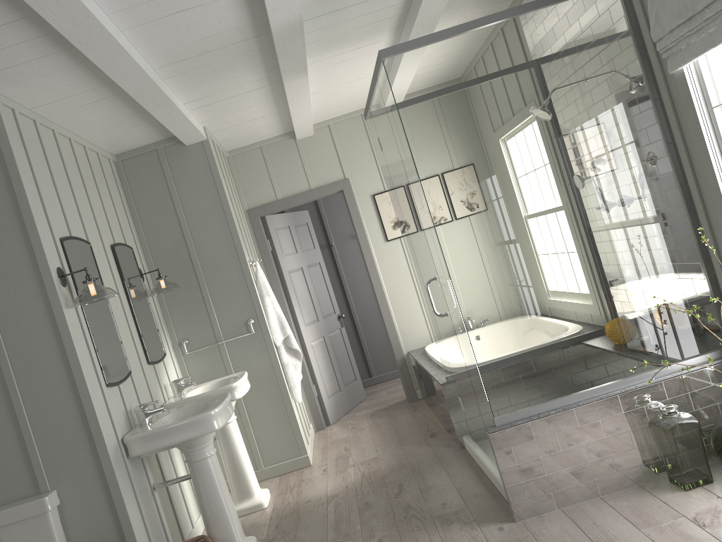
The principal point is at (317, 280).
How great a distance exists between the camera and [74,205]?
148 inches

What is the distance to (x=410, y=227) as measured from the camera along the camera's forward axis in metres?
3.77

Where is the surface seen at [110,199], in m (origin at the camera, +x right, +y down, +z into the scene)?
(-1.49, -0.58, 4.48)

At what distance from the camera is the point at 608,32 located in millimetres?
2991

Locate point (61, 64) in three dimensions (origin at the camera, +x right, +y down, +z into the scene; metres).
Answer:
(-1.26, -1.06, 3.06)

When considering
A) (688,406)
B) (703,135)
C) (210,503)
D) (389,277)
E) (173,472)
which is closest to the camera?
(703,135)

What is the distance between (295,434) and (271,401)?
325 millimetres

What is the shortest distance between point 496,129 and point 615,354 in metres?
1.23

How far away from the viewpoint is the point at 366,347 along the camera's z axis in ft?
23.7

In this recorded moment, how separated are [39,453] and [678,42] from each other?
11.6 ft

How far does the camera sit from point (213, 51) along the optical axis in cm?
348

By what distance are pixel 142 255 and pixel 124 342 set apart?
112 centimetres

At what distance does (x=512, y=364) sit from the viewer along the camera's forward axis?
3022mm

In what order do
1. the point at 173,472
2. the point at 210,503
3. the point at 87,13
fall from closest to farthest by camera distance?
the point at 87,13 → the point at 210,503 → the point at 173,472

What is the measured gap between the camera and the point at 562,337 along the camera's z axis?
9.90 ft

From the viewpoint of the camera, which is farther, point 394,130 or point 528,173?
point 394,130

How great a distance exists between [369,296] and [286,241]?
1.51m

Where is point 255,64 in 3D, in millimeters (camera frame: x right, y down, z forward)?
(-383, -1345, 3881)

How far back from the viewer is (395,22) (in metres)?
3.92

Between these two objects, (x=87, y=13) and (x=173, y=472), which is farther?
(x=173, y=472)

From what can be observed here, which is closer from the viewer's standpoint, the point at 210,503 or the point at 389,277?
the point at 210,503

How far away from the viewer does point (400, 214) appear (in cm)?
401

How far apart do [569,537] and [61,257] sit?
2811 millimetres
